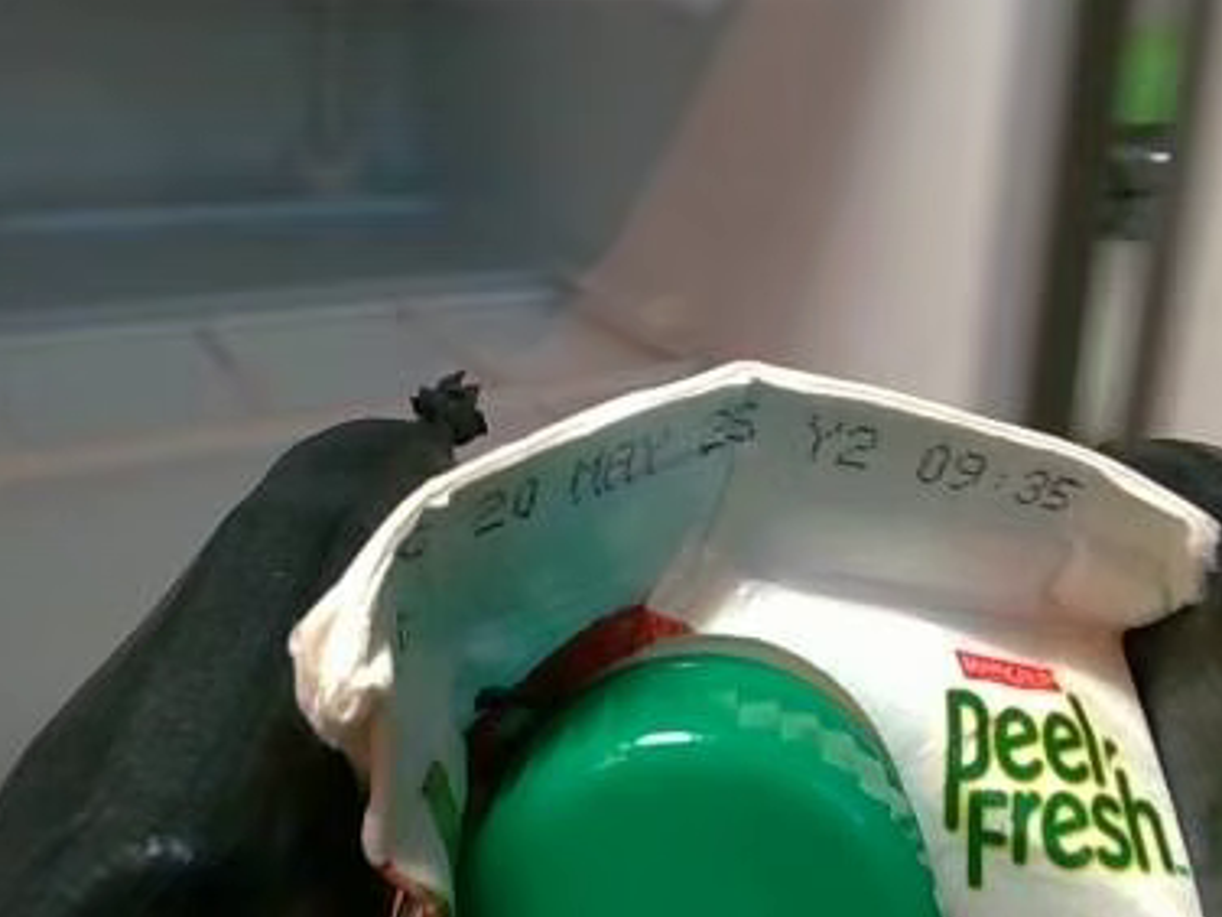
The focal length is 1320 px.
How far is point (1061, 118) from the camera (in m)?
0.267
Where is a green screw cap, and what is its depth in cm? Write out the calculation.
Pixel: (755, 837)
Edge pixels: (459, 882), (934, 882)
Span in pixels = 934 - 459 = 475 px
Real span ≈ 2.4 cm
Distance from the camera = focal length · real span / span in pixels = 1320 · 2.4 / 475 = 6.7 cm
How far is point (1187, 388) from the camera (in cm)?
25.4
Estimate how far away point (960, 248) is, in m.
0.292
